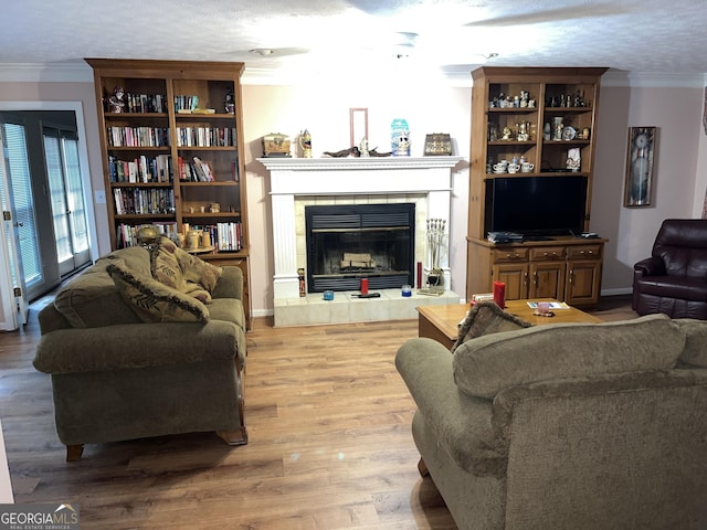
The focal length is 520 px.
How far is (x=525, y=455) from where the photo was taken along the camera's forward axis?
1.56 m

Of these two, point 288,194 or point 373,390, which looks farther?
point 288,194

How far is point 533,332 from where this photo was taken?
62.2 inches

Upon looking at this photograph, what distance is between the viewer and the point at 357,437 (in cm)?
282

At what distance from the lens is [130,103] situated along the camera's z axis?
461cm

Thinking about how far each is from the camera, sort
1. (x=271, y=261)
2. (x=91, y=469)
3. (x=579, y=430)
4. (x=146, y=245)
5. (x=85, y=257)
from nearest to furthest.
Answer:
1. (x=579, y=430)
2. (x=91, y=469)
3. (x=146, y=245)
4. (x=271, y=261)
5. (x=85, y=257)

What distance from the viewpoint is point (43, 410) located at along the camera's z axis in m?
3.20

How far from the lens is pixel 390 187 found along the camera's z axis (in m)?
5.11

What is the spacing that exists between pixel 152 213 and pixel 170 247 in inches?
61.9

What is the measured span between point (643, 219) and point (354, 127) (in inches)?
133

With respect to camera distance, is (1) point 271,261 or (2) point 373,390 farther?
(1) point 271,261

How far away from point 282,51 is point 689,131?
450 centimetres

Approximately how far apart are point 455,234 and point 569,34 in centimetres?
227

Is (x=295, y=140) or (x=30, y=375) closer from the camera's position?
(x=30, y=375)

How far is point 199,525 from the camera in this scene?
2141 millimetres

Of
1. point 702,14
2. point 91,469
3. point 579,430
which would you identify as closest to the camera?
point 579,430

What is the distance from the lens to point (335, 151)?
16.7 feet

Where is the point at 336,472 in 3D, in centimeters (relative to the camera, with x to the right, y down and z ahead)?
(-8, 101, 251)

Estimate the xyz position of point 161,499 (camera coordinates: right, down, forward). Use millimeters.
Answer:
(-857, 1049, 2311)

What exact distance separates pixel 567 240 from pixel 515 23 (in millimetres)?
2398

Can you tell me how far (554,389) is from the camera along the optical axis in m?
1.51

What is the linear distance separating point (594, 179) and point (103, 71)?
16.1ft

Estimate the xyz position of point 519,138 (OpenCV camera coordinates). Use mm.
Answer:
(1660, -1263, 5160)
